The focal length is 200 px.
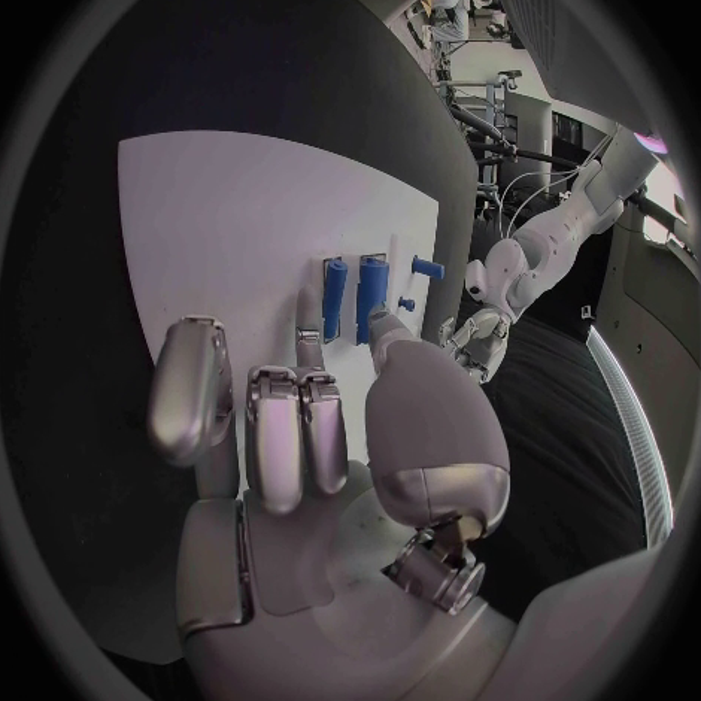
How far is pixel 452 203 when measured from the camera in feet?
1.172

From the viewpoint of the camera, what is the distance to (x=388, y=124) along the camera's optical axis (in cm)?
15.6

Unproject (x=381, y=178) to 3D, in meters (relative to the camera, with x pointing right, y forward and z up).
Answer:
(0.031, 0.168, 0.135)

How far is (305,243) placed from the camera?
0.432 ft

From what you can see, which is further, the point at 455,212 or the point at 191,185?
the point at 455,212

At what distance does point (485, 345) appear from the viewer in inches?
12.37

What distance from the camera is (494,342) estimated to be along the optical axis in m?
0.307

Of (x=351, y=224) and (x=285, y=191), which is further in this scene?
(x=351, y=224)

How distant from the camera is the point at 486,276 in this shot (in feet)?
1.037

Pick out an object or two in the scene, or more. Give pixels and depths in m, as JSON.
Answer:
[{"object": "blue block", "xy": [373, 297], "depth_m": 0.165}]

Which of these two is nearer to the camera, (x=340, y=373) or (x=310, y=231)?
(x=310, y=231)

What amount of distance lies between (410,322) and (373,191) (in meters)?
0.181

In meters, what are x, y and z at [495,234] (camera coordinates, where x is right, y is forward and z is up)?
(0.985, 1.061, 0.620)

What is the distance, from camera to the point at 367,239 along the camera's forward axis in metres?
0.180

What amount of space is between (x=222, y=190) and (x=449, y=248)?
457 millimetres

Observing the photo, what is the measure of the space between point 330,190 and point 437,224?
0.881ft

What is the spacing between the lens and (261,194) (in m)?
0.098

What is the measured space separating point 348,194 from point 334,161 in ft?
0.083
